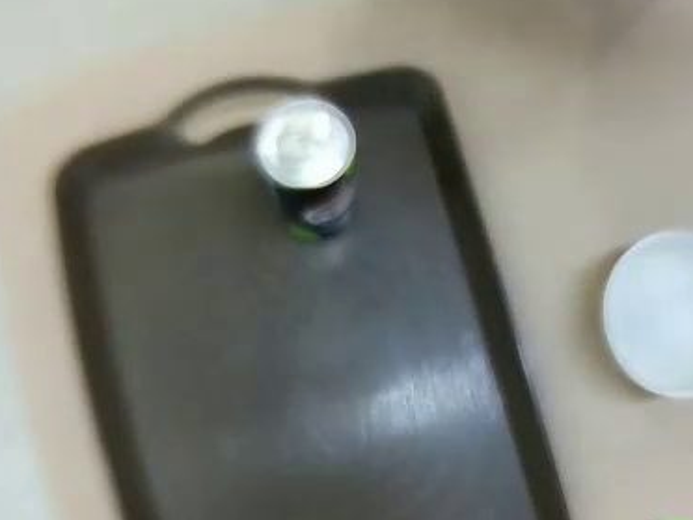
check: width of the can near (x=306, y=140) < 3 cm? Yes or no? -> No
